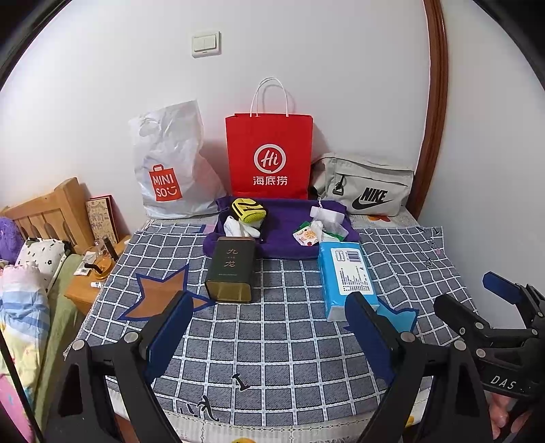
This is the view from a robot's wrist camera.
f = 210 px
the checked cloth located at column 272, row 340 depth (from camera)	31.1cm
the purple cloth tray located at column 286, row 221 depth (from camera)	56.7cm
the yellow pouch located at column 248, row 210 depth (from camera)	48.6cm
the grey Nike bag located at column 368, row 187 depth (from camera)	56.1cm
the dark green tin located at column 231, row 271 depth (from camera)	35.0cm
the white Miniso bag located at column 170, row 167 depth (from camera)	45.0cm
